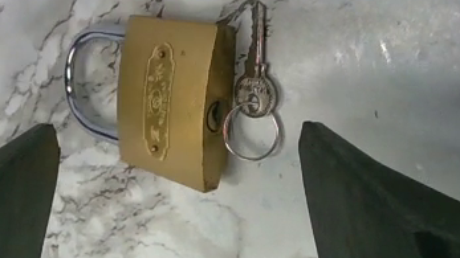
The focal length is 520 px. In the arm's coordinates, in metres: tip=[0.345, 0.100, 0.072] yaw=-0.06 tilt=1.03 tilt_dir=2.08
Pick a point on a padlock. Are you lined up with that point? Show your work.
Padlock: at (176, 64)
Going straight down, the gripper lands at: (289, 112)
Error right in the picture ≈ -0.041 m
Error up in the picture ≈ 0.018 m
Picture right, in the arm's axes = (cos(yaw), sin(yaw)) = (cos(-0.06), sin(-0.06)) = (0.998, -0.060)
Picture up, in the arm's axes = (-sin(yaw), cos(yaw)) = (0.060, 0.998)
Move = error right * picture right + error up * picture up = -0.041 * (0.998, -0.060) + 0.018 * (0.060, 0.998) = (-0.040, 0.020) m
Target = tip + move = (0.345, 0.100) + (-0.040, 0.020) = (0.305, 0.120) m
Length of the move = sqrt((-0.040)^2 + 0.020^2) = 0.045 m
Lined up (within 0.02 m)? 0.045 >= 0.02, so no
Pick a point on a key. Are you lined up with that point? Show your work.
Key: at (256, 94)
Going straight down, the gripper lands at: (289, 112)
Error right in the picture ≈ -0.013 m
Error up in the picture ≈ 0.006 m
Picture right, in the arm's axes = (cos(yaw), sin(yaw)) = (cos(-0.06), sin(-0.06)) = (0.998, -0.060)
Picture up, in the arm's axes = (-sin(yaw), cos(yaw)) = (0.060, 0.998)
Move = error right * picture right + error up * picture up = -0.013 * (0.998, -0.060) + 0.006 * (0.060, 0.998) = (-0.013, 0.007) m
Target = tip + move = (0.345, 0.100) + (-0.013, 0.007) = (0.332, 0.107) m
Length of the move = sqrt((-0.013)^2 + 0.007^2) = 0.015 m
Lined up (within 0.02 m)? 0.015 < 0.02, so yes
